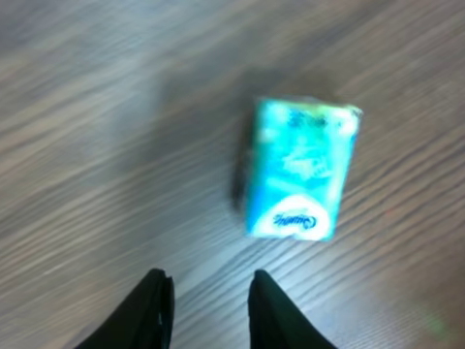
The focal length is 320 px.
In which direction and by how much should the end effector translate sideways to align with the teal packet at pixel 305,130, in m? 0.051 right
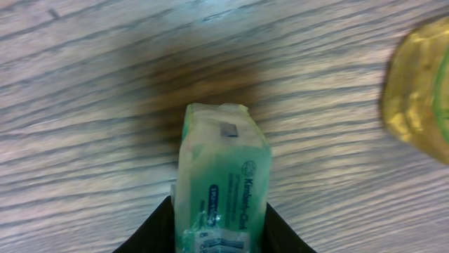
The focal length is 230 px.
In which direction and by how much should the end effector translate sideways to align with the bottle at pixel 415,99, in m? 0.081 right
